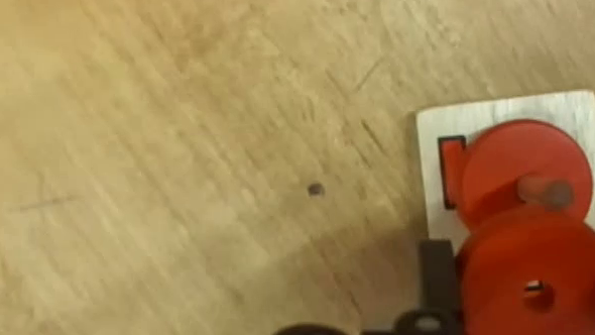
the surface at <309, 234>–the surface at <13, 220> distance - 9.1 cm.
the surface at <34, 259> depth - 24.1 cm.
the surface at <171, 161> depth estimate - 23.5 cm.
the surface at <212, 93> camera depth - 23.2 cm.
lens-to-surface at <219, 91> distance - 23.2 cm.
